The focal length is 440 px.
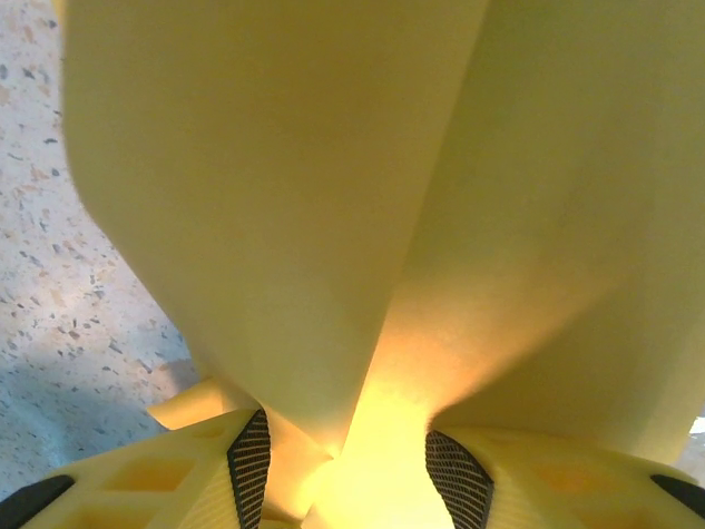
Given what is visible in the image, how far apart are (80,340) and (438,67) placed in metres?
0.101

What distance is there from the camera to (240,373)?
8.9 cm

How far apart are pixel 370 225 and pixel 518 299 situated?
0.077ft

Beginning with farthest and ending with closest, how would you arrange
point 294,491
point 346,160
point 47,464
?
point 47,464 → point 294,491 → point 346,160

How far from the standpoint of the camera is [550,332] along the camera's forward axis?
62 millimetres

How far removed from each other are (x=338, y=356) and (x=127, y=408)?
0.232 ft

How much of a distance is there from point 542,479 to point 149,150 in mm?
76

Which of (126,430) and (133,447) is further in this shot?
(126,430)

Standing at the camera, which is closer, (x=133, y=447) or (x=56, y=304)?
(x=133, y=447)

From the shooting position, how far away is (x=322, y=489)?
0.102 meters

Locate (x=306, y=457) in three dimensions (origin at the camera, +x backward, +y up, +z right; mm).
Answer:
(-96, -43, -10)

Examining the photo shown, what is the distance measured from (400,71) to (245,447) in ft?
0.222

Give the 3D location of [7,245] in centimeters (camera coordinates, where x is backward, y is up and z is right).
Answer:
(-9.3, 0.4, -7.4)

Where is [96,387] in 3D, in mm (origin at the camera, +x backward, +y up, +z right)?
(-113, -32, -67)

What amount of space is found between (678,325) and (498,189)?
3.0 centimetres

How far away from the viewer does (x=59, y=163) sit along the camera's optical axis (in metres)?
0.077

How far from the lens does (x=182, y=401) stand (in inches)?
4.01

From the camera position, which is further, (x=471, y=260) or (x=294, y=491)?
(x=294, y=491)

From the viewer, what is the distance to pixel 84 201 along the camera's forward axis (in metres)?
0.078

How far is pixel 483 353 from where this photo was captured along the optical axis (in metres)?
0.068

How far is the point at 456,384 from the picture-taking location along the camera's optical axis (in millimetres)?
73

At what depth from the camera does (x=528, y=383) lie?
0.224 feet

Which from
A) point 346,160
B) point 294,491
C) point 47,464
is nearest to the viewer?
point 346,160
